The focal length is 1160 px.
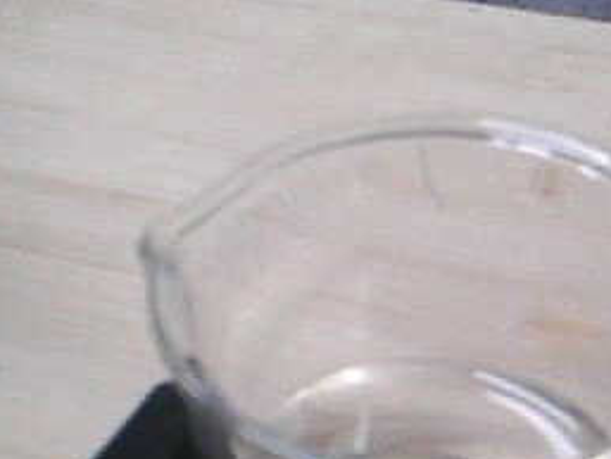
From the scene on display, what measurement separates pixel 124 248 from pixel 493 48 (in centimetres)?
9.9

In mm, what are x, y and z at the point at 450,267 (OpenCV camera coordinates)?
(24, 6, 195)

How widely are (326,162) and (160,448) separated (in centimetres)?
11.5

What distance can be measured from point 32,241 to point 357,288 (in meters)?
0.058

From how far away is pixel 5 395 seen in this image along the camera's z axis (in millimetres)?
177

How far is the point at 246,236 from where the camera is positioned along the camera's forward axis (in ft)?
0.647

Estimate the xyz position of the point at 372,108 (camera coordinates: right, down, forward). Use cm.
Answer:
(1.4, -2.5, 23.8)

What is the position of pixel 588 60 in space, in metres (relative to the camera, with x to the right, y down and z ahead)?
(0.062, -0.037, 0.250)

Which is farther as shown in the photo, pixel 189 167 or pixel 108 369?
pixel 189 167

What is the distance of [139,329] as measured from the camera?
187mm

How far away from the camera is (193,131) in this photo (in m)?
0.235

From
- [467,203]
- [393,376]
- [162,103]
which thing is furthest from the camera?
[162,103]

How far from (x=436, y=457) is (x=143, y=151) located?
0.094 metres

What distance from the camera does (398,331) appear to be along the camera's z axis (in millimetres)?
185

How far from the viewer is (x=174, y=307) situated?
7.35 inches

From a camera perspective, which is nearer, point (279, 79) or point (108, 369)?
point (108, 369)

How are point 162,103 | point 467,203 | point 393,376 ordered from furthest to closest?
point 162,103 > point 467,203 > point 393,376

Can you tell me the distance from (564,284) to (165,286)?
66 mm

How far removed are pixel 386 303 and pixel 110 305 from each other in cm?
4.4

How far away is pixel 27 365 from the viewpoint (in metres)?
0.182

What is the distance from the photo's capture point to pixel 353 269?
0.193m

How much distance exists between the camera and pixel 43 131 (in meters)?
0.238
